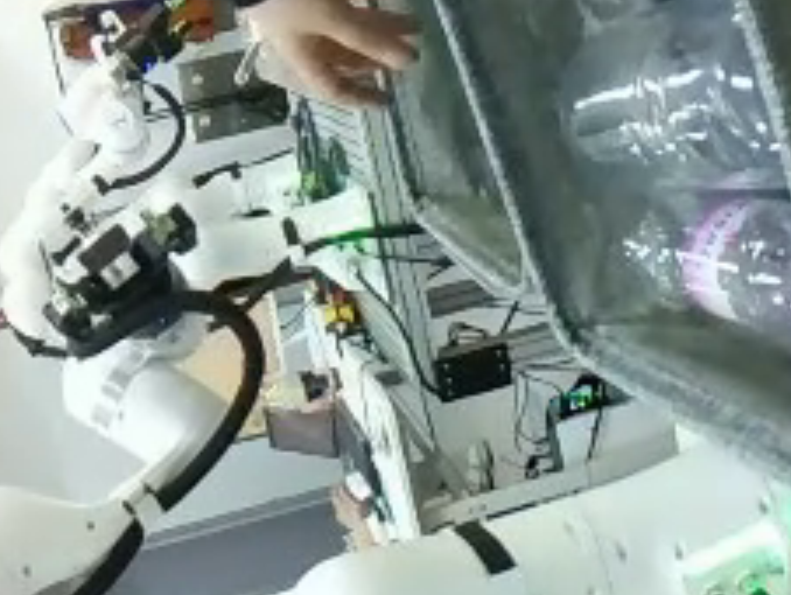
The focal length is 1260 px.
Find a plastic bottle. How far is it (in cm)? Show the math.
Pixel: (666, 96)
Opposite edges: (672, 1), (672, 180)
Size in the image = 180 - 1 = 179 px
Physical size ~ 8.0 cm
Depth = focal length * physical size / size in the image = 1260 * 8.0 / 179 = 56.3 cm
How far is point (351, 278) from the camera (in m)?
2.45
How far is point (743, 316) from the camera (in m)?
0.52
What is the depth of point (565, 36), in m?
0.63
